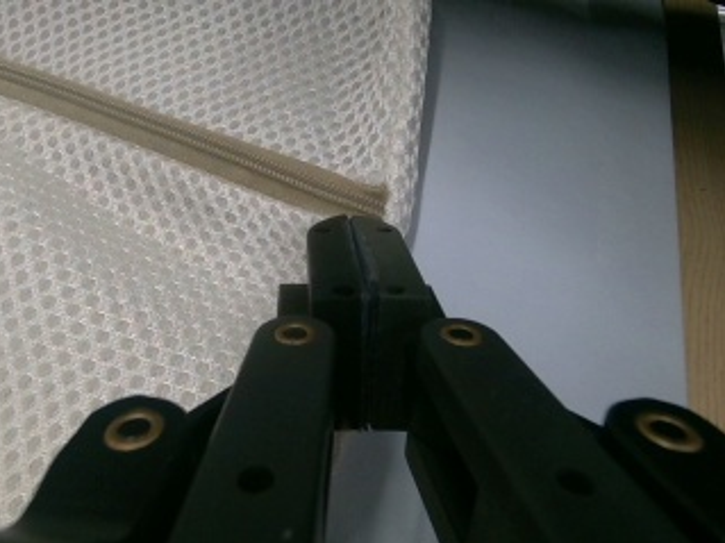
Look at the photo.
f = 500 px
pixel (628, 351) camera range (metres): 0.12
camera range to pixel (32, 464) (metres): 0.08
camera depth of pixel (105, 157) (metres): 0.12
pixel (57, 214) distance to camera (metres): 0.11
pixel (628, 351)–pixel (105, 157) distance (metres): 0.13
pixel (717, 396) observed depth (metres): 0.12
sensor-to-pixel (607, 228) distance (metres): 0.13
